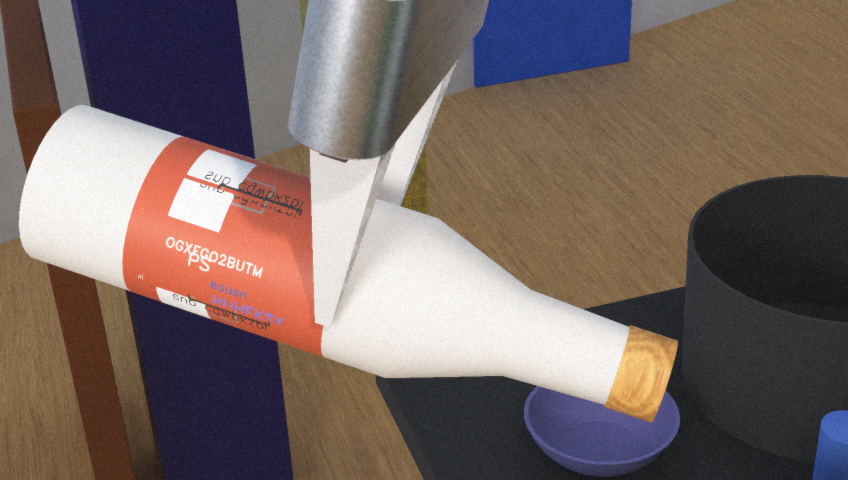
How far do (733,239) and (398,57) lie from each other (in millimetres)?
669

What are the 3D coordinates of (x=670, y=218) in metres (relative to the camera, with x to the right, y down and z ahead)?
(0.586, -0.051, 3.019)

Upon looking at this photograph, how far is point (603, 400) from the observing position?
0.436 meters

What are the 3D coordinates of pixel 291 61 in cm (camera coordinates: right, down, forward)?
(-34.6, -46.6, 331.4)

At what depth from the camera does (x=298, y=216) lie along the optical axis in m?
0.433

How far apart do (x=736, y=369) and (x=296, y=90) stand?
567 mm

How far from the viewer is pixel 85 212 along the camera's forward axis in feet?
1.441

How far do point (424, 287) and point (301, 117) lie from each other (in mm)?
96

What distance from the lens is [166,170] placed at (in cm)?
44.1

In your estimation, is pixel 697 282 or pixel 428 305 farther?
pixel 697 282

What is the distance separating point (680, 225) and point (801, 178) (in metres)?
2.060

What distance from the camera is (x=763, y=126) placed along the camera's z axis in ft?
11.229

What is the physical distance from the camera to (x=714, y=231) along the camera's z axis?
943 mm

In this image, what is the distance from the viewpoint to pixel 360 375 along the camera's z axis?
2.532 metres

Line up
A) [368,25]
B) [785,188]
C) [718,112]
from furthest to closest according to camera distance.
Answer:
[718,112]
[785,188]
[368,25]

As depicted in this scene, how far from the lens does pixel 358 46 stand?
0.335m

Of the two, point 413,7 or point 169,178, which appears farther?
point 169,178
